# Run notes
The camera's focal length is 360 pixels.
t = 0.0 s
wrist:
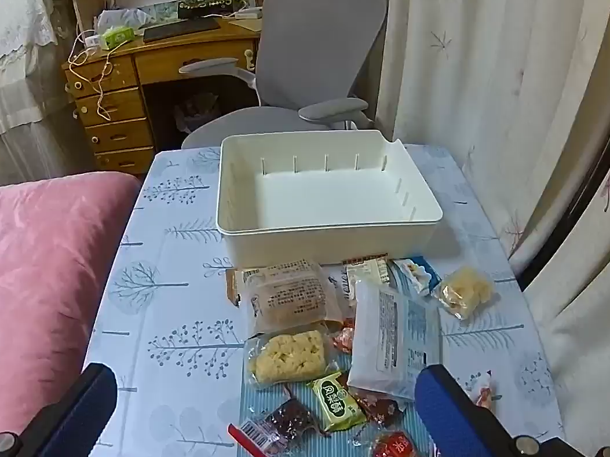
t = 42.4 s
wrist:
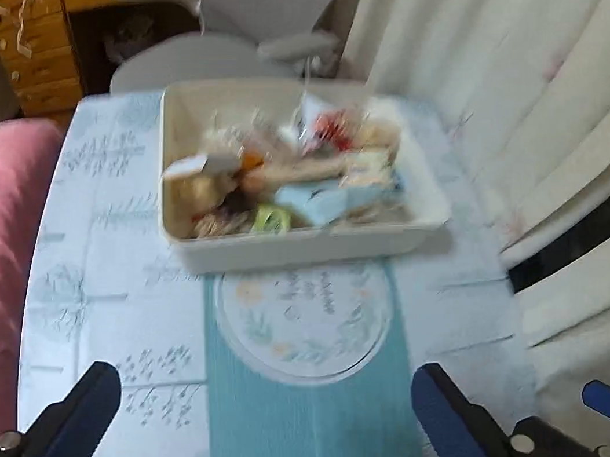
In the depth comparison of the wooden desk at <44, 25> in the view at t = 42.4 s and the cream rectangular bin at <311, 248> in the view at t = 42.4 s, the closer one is the cream rectangular bin.
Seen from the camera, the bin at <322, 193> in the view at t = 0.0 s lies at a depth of 618 millimeters.
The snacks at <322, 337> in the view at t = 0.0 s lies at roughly 418 millimeters from the camera.
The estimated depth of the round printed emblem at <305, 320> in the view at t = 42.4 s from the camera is 387 millimeters.
